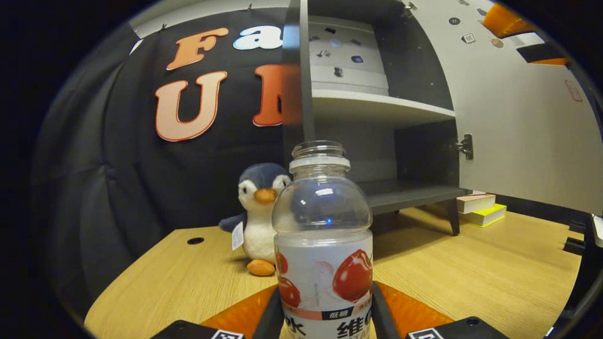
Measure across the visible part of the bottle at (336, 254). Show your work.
True size ≈ 5.5 cm
Opposite edges: (278, 258), (372, 253)
Size in pixels = √((372 − 278)² + (258 − 253)²) = 94 px
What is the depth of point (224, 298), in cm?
23.0
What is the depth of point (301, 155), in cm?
11.9
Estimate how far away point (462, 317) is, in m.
0.146
